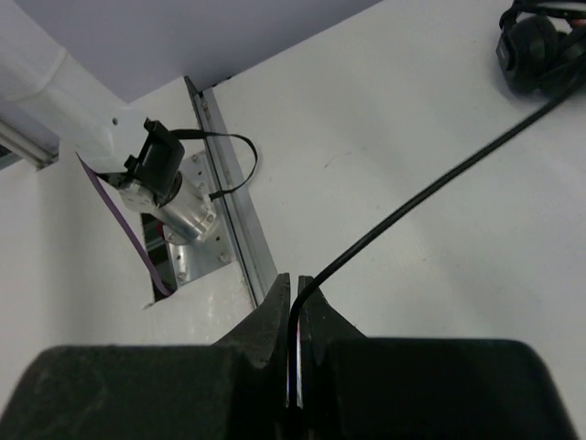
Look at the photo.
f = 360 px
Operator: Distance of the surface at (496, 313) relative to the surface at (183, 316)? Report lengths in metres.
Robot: 0.354 metres
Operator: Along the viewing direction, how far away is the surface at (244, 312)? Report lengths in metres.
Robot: 0.428 metres
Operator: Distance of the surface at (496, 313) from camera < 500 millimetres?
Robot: yes
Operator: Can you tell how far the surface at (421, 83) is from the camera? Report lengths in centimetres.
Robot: 50.7 centimetres
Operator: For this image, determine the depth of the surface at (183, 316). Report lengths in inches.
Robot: 17.6 inches
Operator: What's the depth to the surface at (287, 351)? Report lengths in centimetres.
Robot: 8.1 centimetres
